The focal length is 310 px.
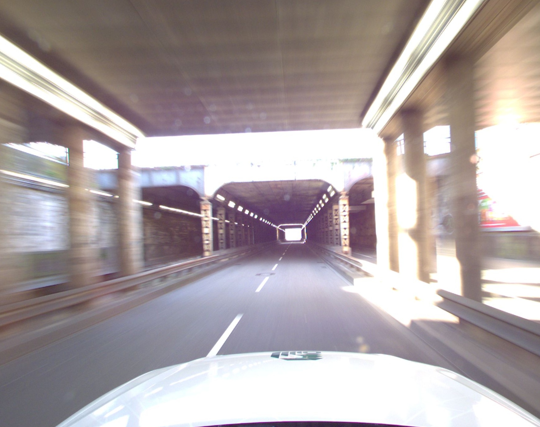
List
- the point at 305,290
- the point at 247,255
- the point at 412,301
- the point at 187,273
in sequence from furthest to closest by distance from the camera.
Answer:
the point at 247,255 > the point at 187,273 > the point at 305,290 > the point at 412,301

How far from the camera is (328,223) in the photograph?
23.9 meters

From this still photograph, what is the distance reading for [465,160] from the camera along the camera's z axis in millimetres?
4564

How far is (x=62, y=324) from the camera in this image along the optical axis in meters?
5.74

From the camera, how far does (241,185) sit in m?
18.4

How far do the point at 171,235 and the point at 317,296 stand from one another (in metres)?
22.4

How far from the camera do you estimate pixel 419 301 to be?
5773 mm

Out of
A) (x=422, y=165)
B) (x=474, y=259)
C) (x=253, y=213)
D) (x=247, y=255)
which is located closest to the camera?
(x=474, y=259)

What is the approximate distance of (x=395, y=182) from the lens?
858 centimetres

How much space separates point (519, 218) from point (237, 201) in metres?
18.4

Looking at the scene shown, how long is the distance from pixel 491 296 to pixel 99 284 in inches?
305

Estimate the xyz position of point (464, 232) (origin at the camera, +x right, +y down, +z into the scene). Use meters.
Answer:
(3.02, 0.29, 4.53)

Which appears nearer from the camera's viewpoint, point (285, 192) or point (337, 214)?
point (337, 214)

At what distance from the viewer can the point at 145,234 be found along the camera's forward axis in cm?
2321

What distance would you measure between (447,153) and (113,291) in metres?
7.67

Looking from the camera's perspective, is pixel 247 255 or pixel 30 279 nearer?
pixel 30 279

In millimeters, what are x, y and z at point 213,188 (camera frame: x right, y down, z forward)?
(-3177, -1354, 17987)

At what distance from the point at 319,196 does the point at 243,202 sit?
673 cm

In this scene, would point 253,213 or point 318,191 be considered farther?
point 253,213

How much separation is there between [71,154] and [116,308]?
3.52m

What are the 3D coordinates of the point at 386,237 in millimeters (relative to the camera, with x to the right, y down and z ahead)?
(3351, 673, 8517)

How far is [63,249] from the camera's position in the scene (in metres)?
7.14

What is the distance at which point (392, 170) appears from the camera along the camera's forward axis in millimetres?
8574
